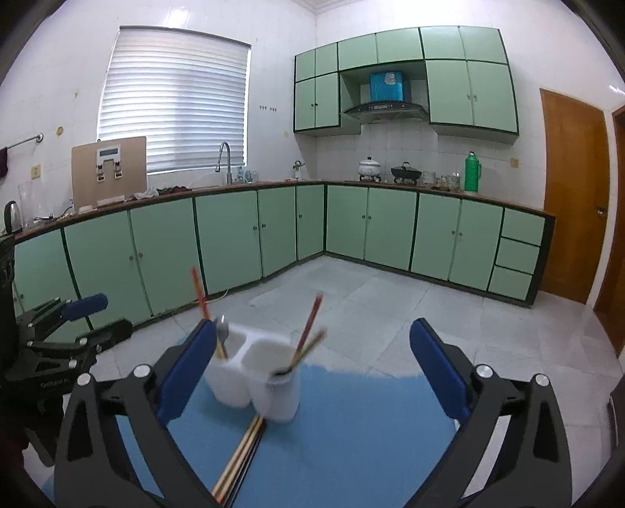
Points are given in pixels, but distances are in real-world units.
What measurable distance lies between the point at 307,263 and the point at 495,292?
1.78m

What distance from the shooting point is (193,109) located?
5.257 feet

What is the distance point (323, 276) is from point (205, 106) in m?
1.89

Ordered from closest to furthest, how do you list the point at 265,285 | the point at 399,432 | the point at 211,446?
the point at 211,446 → the point at 399,432 → the point at 265,285

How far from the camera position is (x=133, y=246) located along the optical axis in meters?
1.10

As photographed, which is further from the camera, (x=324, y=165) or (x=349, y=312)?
(x=324, y=165)

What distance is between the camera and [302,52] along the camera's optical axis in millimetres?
2110

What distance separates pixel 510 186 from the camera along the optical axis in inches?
63.82

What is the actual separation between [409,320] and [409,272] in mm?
714

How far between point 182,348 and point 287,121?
2.85m

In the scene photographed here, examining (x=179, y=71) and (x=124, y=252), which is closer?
(x=124, y=252)

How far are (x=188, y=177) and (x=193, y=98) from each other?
0.74m

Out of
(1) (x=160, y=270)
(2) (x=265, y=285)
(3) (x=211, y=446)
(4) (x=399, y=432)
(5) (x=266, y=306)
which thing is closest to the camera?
(3) (x=211, y=446)

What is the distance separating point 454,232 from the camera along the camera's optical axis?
1.66 m

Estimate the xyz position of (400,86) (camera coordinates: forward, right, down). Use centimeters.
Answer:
(176.1, 82.7, -162.8)

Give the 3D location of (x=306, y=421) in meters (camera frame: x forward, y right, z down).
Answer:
(0.311, -0.012, 0.260)

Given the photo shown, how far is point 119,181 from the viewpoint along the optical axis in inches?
42.54

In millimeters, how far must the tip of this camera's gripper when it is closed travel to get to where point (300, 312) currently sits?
1443

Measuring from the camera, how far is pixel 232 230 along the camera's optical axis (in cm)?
161.9

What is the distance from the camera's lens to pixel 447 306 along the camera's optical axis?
1.53 metres

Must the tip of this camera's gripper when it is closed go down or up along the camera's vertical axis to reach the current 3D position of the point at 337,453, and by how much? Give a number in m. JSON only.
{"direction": "down", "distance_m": 0.243}

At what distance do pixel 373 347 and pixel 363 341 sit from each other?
0.07 meters

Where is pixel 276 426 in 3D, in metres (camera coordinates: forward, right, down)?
(0.298, -0.058, 0.264)

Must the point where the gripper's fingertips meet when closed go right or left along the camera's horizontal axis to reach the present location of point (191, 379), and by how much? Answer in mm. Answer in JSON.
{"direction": "left", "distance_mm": 54}

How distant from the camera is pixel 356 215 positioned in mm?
2233

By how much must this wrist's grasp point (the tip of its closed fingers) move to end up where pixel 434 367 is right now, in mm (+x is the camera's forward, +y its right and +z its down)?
(-43, 52, 12)

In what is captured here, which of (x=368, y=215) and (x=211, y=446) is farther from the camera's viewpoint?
(x=368, y=215)
